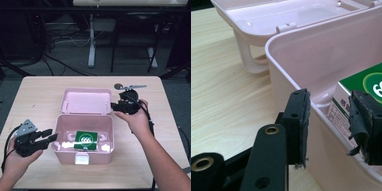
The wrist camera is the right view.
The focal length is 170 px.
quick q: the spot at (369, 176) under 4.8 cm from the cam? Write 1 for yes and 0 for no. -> 0
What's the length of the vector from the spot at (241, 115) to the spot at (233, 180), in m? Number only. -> 0.204
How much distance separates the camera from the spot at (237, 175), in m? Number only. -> 0.068
